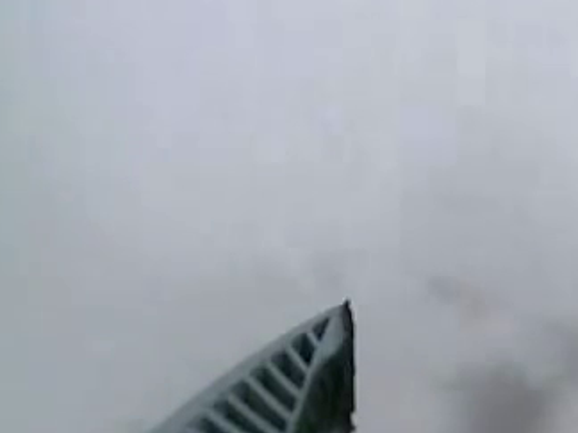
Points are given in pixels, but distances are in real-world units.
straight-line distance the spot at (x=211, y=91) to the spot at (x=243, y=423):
9 cm
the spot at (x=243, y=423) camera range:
10 cm
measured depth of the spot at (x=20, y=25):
18 cm
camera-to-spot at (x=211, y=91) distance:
17 cm
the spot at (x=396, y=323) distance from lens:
16 cm
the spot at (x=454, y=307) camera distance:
16 cm
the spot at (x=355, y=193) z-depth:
16 cm
